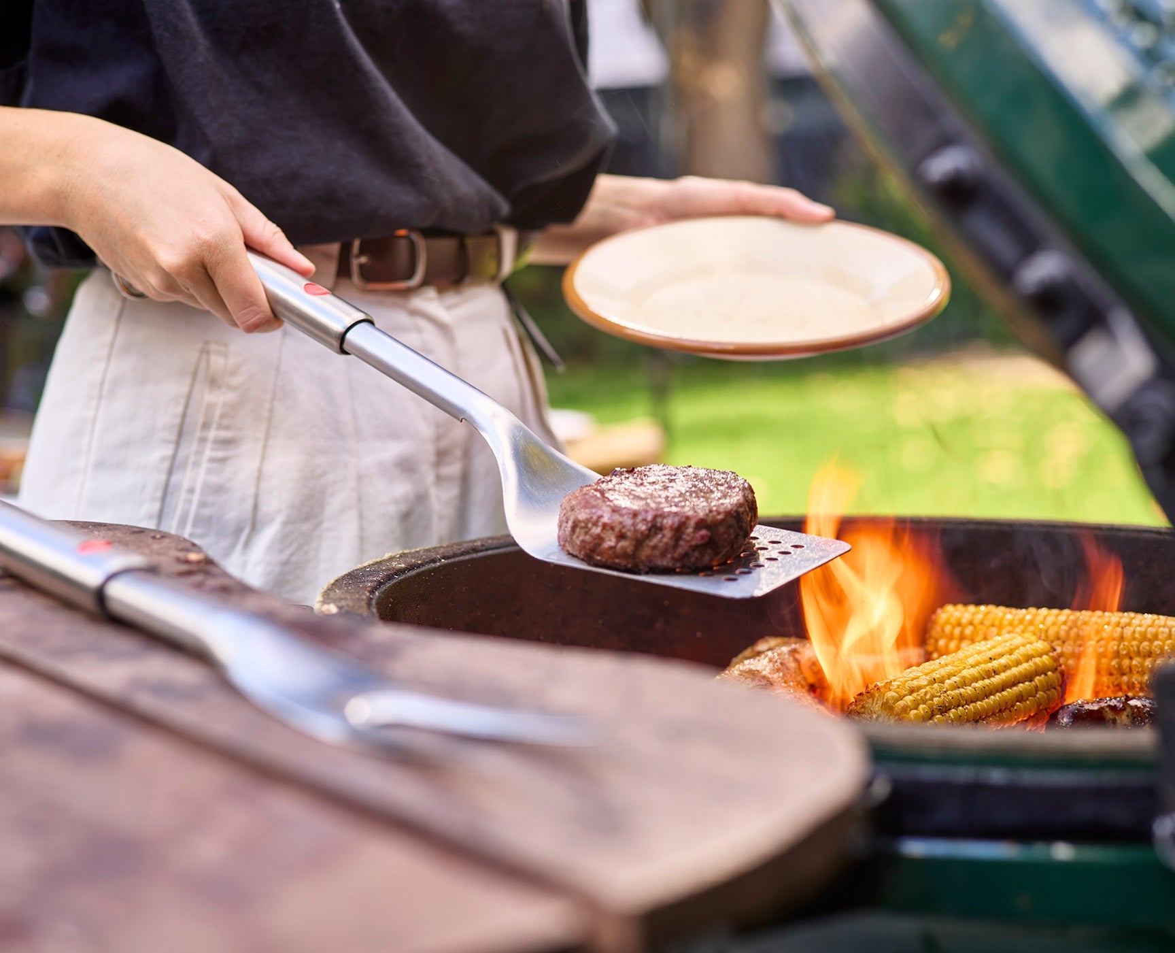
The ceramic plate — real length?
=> approx. 27.5 cm
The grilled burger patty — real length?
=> approx. 10.7 cm
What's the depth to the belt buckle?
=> approx. 117.1 cm
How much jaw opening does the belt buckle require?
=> approx. 5.4 cm
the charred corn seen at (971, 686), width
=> approx. 4.3 cm
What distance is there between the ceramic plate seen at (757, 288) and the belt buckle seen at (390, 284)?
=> approx. 26.4 cm
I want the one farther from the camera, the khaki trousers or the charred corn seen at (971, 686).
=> the khaki trousers
